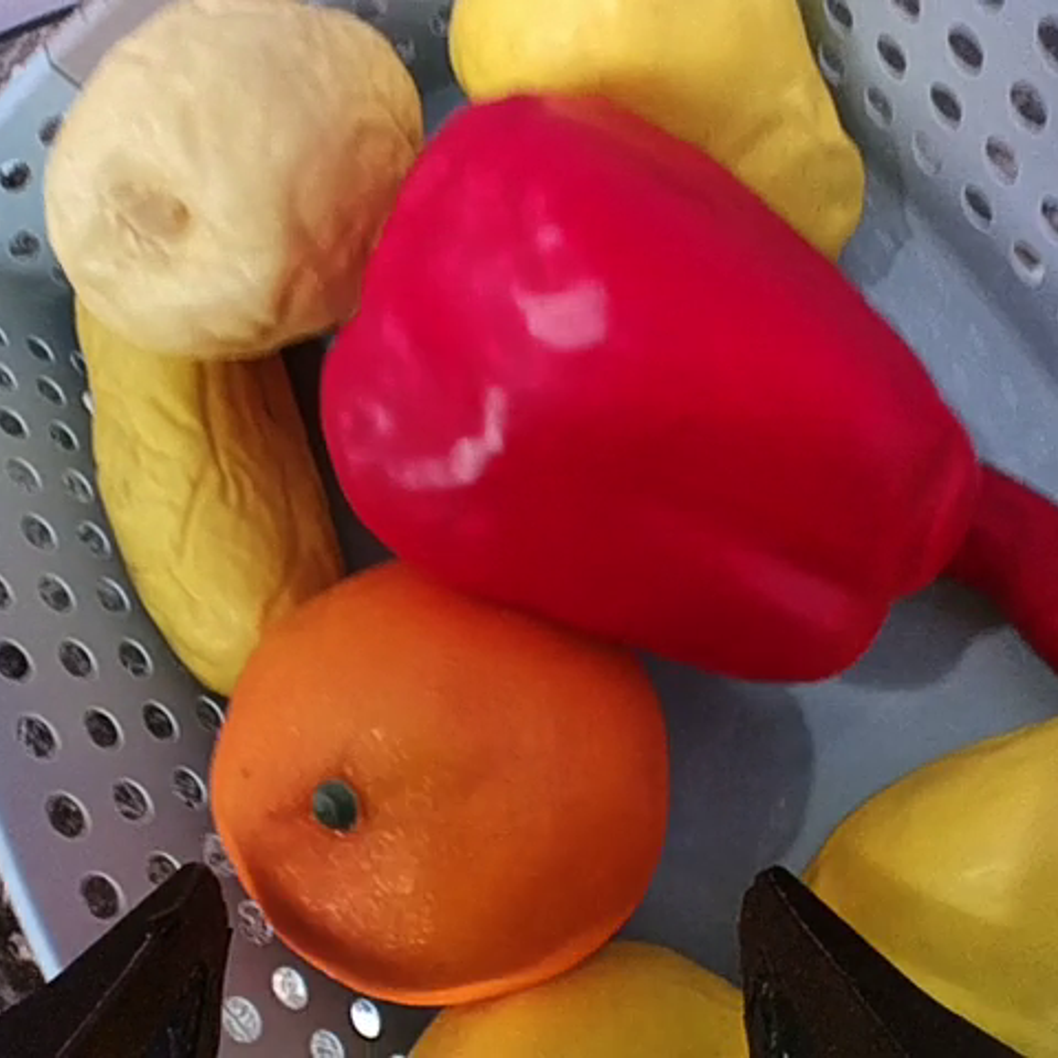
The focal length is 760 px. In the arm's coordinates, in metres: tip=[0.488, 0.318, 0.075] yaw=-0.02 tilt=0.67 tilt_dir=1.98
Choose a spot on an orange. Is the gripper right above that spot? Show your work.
Orange: at (437, 785)
Going straight down, the gripper lands at: (484, 913)
Error right in the image ≈ -0.002 m
Error up in the image ≈ 0.020 m
Image right, in the arm's axes = (cos(yaw), sin(yaw)) = (cos(-0.02), sin(-0.02)) = (1.000, -0.020)
Image up, in the arm's axes = (-sin(yaw), cos(yaw)) = (0.020, 1.000)
Move = error right × image right + error up × image up = -0.002 × (1.000, -0.020) + 0.020 × (0.020, 1.000) = (-0.002, 0.020) m
Target = tip + move = (0.488, 0.318) + (-0.002, 0.020) = (0.486, 0.338) m
Distance to move = √((-0.002)² + 0.020²) = 0.02010 m
Lined up (within 0.02 m)? 0.02010 ≥ 0.02, so no
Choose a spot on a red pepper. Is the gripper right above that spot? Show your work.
Red pepper: at (655, 397)
Going straight down, the gripper lands at: (484, 913)
Error right in the image ≈ 0.026 m
Error up in the image ≈ 0.064 m
Image right, in the arm's axes = (cos(yaw), sin(yaw)) = (cos(-0.02), sin(-0.02)) = (1.000, -0.020)
Image up, in the arm's axes = (-sin(yaw), cos(yaw)) = (0.020, 1.000)
Move = error right × image right + error up × image up = 0.026 × (1.000, -0.020) + 0.064 × (0.020, 1.000) = (0.027, 0.063) m
Target = tip + move = (0.488, 0.318) + (0.027, 0.063) = (0.515, 0.381) m
Distance to move = √(0.027² + 0.063²) = 0.069 m
Lined up (within 0.02 m)? 0.069 ≥ 0.02, so no
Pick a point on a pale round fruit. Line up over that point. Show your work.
Pale round fruit: at (228, 166)
Going straight down, the gripper lands at: (484, 913)
Error right in the image ≈ -0.033 m
Error up in the image ≈ 0.107 m
Image right, in the arm's axes = (cos(yaw), sin(yaw)) = (cos(-0.02), sin(-0.02)) = (1.000, -0.020)
Image up, in the arm's axes = (-sin(yaw), cos(yaw)) = (0.020, 1.000)
Move = error right × image right + error up × image up = -0.033 × (1.000, -0.020) + 0.107 × (0.020, 1.000) = (-0.031, 0.108) m
Target = tip + move = (0.488, 0.318) + (-0.031, 0.108) = (0.457, 0.426) m
Distance to move = √((-0.031)² + 0.108²) = 0.112 m
Lined up before the move (within 0.02 m)? 0.112 ≥ 0.02, so no
